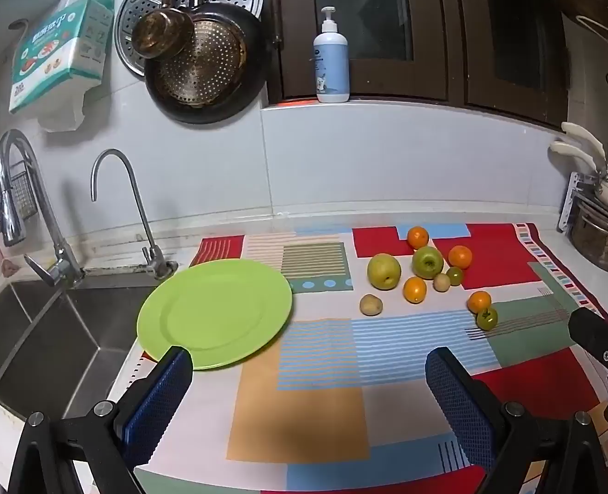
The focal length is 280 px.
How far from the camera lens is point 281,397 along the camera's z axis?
252 mm

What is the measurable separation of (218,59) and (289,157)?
0.717ft

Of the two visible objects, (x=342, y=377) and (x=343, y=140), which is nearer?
(x=342, y=377)

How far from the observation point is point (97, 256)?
22.35 inches

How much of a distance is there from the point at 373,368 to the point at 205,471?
0.655 feet

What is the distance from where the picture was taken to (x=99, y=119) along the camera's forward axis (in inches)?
16.94

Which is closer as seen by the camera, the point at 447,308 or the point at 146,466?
the point at 146,466

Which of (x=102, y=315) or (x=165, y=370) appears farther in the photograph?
(x=102, y=315)

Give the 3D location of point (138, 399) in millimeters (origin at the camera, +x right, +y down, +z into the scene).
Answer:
(-51, 45, 66)

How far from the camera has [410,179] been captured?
507 mm

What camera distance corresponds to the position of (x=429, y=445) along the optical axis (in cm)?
18.8

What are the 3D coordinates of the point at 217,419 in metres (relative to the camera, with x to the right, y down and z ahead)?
(-0.086, 0.167, 0.231)

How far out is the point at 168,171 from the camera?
1.636 ft

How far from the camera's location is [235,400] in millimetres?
251

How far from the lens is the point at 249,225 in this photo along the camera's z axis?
0.541m

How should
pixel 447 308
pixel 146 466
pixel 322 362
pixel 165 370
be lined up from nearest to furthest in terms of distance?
pixel 165 370 < pixel 146 466 < pixel 322 362 < pixel 447 308

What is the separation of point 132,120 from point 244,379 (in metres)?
0.505

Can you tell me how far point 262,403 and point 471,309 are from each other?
0.936 ft

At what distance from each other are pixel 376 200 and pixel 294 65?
311mm

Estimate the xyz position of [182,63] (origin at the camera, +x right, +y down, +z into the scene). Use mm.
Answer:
(-196, -301, 359)

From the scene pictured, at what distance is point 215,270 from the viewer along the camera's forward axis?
0.441 metres

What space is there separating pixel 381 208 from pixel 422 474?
1.490 ft

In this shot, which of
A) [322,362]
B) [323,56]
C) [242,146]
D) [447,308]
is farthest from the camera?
[242,146]
